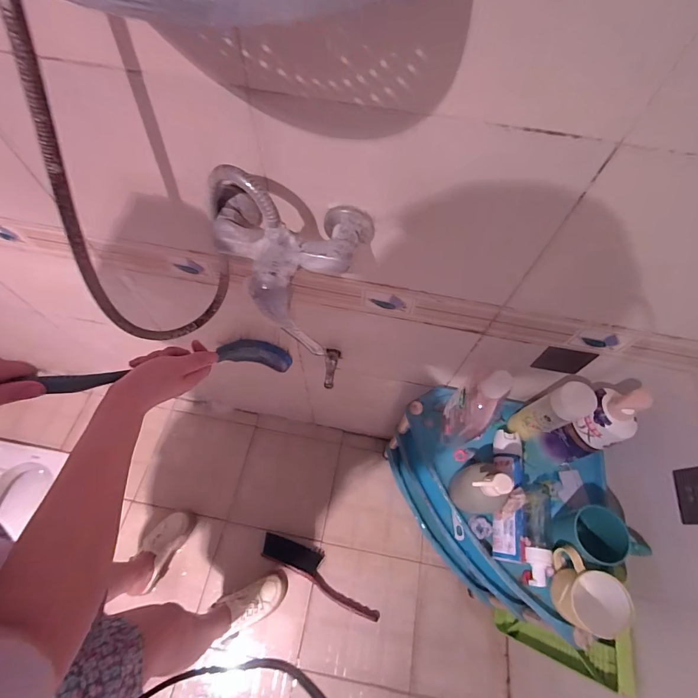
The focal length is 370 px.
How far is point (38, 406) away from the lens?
4.157 ft

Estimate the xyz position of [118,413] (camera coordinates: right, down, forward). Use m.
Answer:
(-0.244, 0.068, 0.390)

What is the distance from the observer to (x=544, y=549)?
62.7cm

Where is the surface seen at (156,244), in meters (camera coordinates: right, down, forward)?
(-0.297, -0.161, 0.570)

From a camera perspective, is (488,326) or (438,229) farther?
(488,326)

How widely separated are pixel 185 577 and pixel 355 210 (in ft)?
3.705

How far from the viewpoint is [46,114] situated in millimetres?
294

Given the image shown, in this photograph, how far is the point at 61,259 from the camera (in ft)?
2.146

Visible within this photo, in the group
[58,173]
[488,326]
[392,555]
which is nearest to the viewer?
[58,173]

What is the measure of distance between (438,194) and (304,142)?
149mm

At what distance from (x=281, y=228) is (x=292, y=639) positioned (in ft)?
3.610

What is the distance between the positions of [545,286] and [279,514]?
1.013 meters

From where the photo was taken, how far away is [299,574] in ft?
3.465

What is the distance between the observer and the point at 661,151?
0.315 metres

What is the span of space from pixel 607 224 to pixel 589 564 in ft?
1.711

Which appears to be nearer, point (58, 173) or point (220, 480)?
point (58, 173)

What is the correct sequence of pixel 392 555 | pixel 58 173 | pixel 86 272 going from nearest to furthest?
pixel 58 173
pixel 86 272
pixel 392 555

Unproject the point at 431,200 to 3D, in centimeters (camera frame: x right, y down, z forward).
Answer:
(9.1, -16.4, 40.8)

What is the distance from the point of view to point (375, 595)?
41.72 inches

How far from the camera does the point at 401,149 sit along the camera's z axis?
36.1 centimetres

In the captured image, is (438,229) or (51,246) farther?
(51,246)

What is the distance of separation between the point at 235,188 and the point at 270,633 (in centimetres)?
112.3

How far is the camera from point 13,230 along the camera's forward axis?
2.003ft
